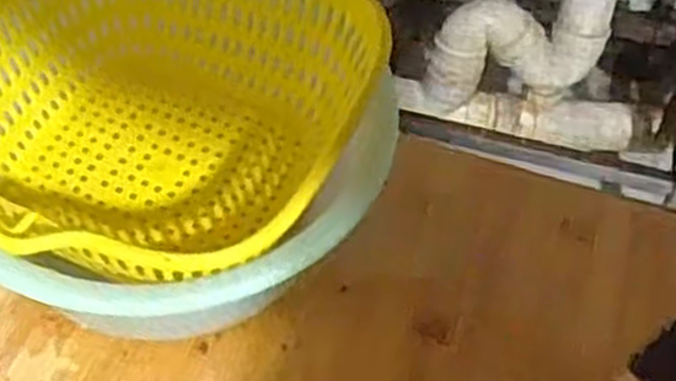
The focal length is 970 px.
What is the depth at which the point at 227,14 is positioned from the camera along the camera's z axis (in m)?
0.510

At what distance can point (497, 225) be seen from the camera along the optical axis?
0.533 metres

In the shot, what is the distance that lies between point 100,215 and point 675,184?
1018mm

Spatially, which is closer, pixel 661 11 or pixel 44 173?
pixel 44 173

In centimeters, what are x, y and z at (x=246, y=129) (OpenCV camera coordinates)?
(-4.8, -3.2, 50.7)

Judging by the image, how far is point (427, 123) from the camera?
4.466 ft

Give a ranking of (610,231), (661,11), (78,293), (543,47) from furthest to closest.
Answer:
1. (661,11)
2. (543,47)
3. (610,231)
4. (78,293)

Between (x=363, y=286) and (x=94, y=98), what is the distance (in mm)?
174

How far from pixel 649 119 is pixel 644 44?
0.208m

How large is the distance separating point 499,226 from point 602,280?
0.059 m

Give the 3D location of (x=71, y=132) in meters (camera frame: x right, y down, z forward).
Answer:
(-0.139, -0.030, 0.498)

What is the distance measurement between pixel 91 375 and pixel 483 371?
185 mm

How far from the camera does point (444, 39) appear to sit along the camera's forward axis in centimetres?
134.6

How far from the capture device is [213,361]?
0.465 metres

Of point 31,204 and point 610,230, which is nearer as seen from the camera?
point 31,204

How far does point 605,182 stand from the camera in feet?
4.405

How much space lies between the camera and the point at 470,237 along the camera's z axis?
1.730 feet

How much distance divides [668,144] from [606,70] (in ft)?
0.945

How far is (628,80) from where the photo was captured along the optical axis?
1674mm

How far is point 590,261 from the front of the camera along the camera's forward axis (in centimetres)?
51.7

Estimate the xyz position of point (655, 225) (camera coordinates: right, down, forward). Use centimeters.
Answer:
(16.7, 1.8, 53.0)

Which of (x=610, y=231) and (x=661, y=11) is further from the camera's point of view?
(x=661, y=11)

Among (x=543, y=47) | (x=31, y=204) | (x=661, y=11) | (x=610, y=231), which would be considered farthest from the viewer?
(x=661, y=11)
